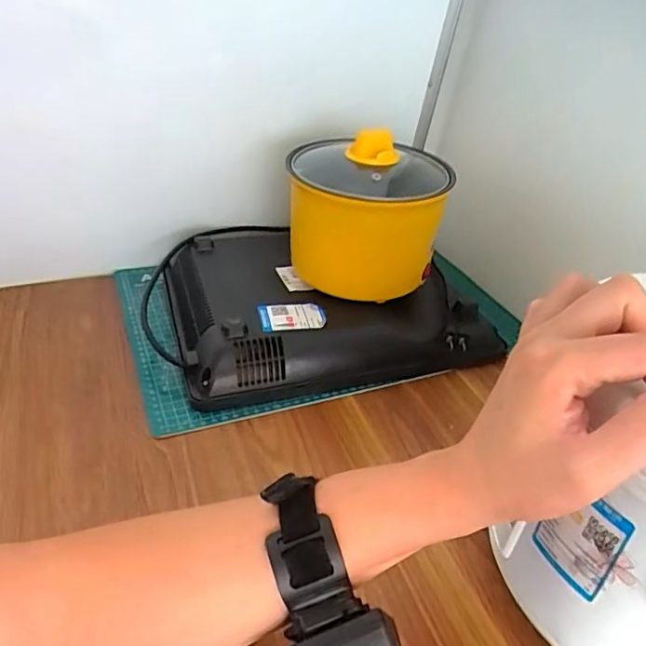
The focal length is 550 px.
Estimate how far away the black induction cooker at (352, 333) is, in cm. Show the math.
Edges: (184, 376), (494, 327)
Real span: about 35.3 cm
Apparent span = sqrt((494 - 184)^2 + (376 - 327)^2) = 314 px
Distance = focal length * real span / apparent span = 550 * 35.3 / 314 = 61.8 cm
